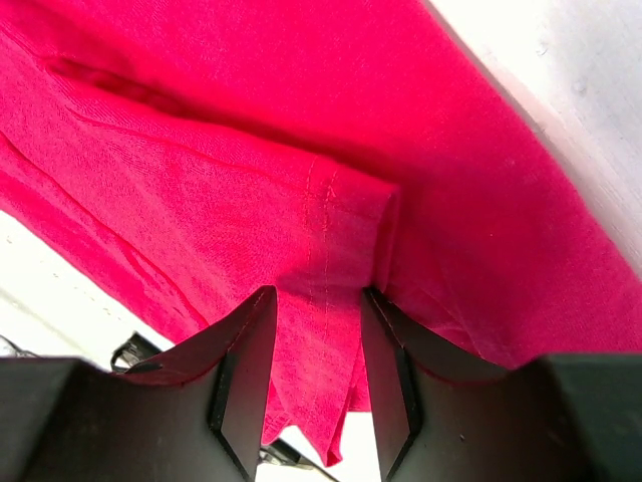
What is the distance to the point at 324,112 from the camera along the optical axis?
106mm

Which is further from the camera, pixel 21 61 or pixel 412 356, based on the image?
pixel 21 61

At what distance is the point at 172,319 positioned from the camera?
24.0 cm

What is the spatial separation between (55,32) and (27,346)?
2.141ft

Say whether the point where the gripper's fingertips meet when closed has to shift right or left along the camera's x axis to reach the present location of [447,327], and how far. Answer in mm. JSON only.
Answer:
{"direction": "right", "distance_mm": 45}

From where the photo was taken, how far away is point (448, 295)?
4.97 inches

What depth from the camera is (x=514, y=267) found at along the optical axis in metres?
0.110

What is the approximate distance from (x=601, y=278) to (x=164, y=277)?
187 millimetres

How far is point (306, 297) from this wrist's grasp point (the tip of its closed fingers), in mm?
5

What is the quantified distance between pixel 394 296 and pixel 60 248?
0.638ft

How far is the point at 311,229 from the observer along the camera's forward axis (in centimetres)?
12.6

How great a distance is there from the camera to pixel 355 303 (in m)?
0.145

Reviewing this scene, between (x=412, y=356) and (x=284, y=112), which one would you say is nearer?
(x=412, y=356)

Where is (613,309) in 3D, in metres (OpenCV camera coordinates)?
(0.081, 0.019, 0.106)

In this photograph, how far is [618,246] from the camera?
0.100 meters

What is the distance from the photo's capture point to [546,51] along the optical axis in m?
0.079

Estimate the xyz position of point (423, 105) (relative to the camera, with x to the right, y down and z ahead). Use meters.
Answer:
(0.025, -0.032, 0.093)

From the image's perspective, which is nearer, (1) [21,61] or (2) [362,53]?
(2) [362,53]

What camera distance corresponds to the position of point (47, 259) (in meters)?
0.291

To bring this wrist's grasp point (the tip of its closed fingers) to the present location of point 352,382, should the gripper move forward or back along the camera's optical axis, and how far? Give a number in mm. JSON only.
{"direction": "forward", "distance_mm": 32}

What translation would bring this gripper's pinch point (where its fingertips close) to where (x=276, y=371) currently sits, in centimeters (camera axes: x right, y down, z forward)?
(-2.1, 4.5, 4.9)

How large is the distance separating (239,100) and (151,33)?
1.15 inches

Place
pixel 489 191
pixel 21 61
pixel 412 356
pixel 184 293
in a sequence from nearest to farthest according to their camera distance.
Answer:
pixel 412 356, pixel 489 191, pixel 21 61, pixel 184 293

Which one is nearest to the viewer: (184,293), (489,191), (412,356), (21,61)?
(412,356)

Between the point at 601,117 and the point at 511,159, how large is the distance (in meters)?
0.019

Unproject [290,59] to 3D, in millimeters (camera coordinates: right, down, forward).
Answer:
(-7, -45, 99)
